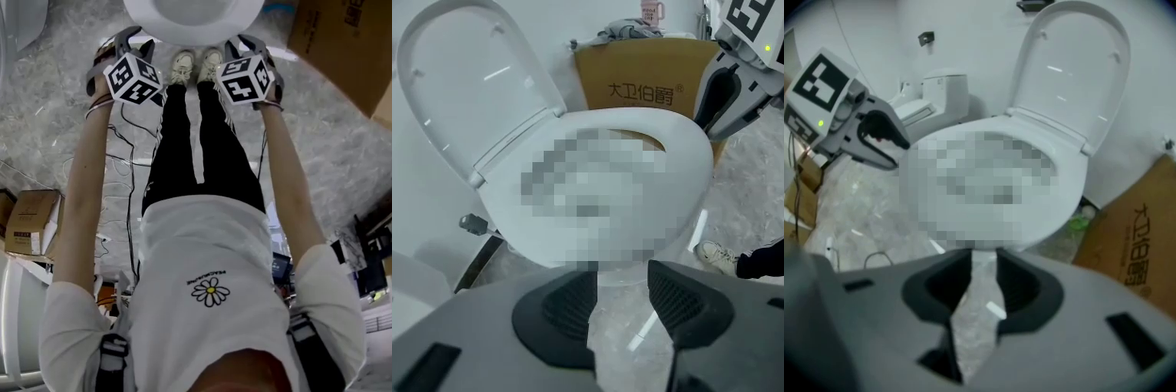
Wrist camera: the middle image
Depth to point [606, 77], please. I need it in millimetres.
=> 576
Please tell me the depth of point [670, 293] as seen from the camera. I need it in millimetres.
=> 60
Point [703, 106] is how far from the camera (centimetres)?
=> 12.9
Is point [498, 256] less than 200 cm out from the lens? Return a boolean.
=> true
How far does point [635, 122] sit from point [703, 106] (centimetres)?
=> 10.1
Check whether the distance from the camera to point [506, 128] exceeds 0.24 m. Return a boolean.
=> true
